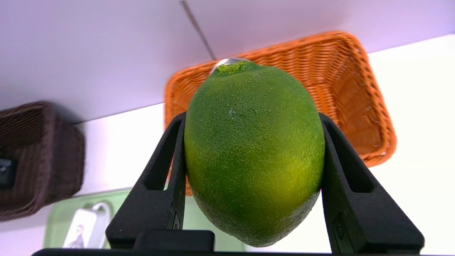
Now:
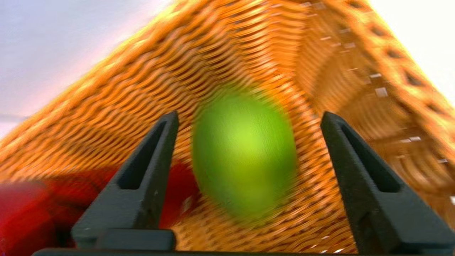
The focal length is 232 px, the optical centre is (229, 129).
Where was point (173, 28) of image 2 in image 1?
[295, 47]
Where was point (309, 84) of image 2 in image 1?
[337, 91]
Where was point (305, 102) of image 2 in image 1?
[331, 99]
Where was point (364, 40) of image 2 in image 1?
[362, 71]
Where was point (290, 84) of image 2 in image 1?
[327, 89]
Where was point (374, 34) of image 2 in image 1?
[365, 70]
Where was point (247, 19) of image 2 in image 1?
[322, 54]
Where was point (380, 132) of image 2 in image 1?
[359, 107]
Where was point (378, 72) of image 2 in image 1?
[363, 82]
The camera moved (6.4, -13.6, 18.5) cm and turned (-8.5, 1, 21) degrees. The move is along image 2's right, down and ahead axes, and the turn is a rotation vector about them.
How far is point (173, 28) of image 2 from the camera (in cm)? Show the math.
Same point in image 1: (295, 47)
Lens distortion: small
With the camera's turn undone = (295, 47) rotated by (8.5, -1, -21) degrees = (253, -12)
Shift in x = 253 - 173 = 80 px
Pixels from centre = 253 - 229 = 24 px
Depth = (focal length * move right - pixels from centre * move ahead) / shift = (232 * 6.4 - 24 * 18.5) / 80 = (1484.8 - 444) / 80 = 1040.8 / 80 = 13.0 cm
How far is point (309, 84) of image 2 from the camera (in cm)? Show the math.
Same point in image 1: (337, 91)
Lens distortion: small
With the camera's turn undone = (337, 91) rotated by (8.5, -1, -21) degrees = (309, 18)
Shift in y = 18 - 84 = -66 px
Pixels from centre = 18 - 129 = -111 px
Depth = (focal length * move down - pixels from centre * move ahead) / shift = (232 * (-13.6) - (-111) * 18.5) / (-66) = (-3155.2 - (-2053.5)) / (-66) = -1101.7 / (-66) = 16.7 cm
